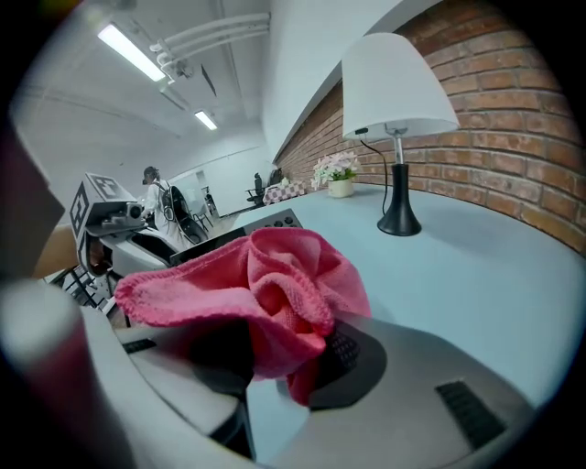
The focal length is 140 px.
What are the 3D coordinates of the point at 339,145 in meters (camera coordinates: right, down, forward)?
(0.340, -0.643, 0.880)

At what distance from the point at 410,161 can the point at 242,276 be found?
2.348ft

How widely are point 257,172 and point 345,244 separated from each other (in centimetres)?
433.7

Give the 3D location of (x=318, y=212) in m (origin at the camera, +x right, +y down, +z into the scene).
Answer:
(0.090, -0.075, 0.482)

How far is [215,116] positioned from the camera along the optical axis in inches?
106.85

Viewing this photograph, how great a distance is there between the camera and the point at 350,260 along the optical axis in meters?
0.216

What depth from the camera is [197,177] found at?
3.716m

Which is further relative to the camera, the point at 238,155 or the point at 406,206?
the point at 238,155

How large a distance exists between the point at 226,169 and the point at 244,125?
4.874 ft

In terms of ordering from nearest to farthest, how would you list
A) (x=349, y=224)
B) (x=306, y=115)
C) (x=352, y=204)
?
(x=349, y=224) < (x=352, y=204) < (x=306, y=115)

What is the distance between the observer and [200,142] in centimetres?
329.8

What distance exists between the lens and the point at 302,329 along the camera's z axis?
7.0 centimetres

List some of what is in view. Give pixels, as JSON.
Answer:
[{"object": "cloth", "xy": [261, 289]}]

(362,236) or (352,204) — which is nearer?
(362,236)

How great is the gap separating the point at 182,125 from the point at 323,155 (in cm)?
436.4

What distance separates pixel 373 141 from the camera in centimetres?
58.8

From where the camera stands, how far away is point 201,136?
10.660 feet

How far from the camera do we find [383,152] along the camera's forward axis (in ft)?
1.829
